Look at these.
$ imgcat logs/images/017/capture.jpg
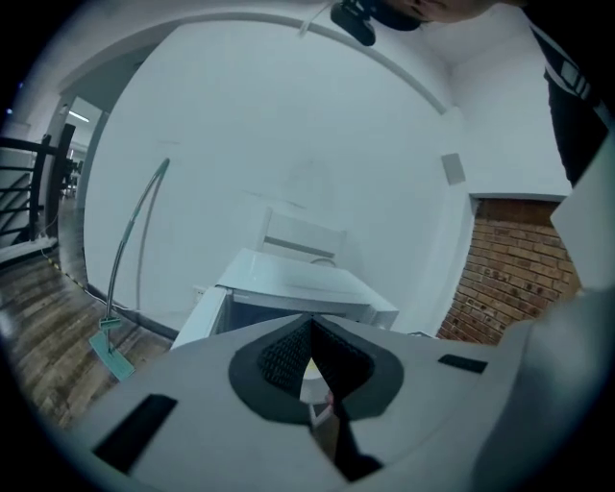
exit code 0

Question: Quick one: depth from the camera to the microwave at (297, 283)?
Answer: 339 mm.

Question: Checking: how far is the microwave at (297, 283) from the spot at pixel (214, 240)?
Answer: 399 mm.

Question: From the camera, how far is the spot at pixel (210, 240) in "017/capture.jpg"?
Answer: 507 mm.

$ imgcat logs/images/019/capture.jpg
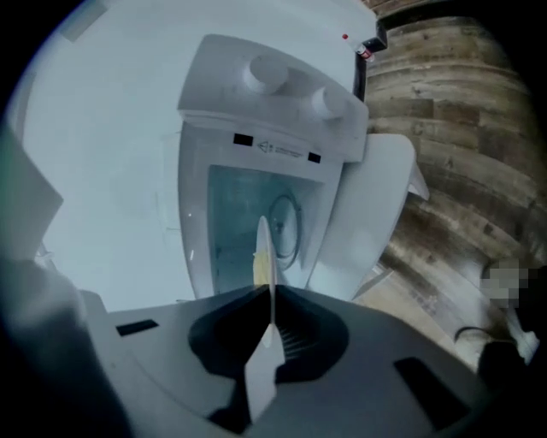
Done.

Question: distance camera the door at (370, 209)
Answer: 165 mm.

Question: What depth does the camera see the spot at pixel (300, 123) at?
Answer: 126 mm.

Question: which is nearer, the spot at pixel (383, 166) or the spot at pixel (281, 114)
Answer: The spot at pixel (281, 114).

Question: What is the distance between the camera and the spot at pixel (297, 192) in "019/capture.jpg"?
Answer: 277 mm.

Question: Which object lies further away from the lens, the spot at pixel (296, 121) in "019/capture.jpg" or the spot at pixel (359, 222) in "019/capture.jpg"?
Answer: The spot at pixel (359, 222) in "019/capture.jpg".

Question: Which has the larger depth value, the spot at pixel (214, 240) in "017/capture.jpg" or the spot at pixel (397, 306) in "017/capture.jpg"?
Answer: The spot at pixel (397, 306) in "017/capture.jpg".

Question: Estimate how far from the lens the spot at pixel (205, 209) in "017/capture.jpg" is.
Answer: 485 mm.

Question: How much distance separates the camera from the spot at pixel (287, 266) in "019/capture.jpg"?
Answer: 312 mm.

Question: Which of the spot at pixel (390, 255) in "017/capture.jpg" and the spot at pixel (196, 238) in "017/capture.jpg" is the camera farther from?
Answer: The spot at pixel (390, 255) in "017/capture.jpg".

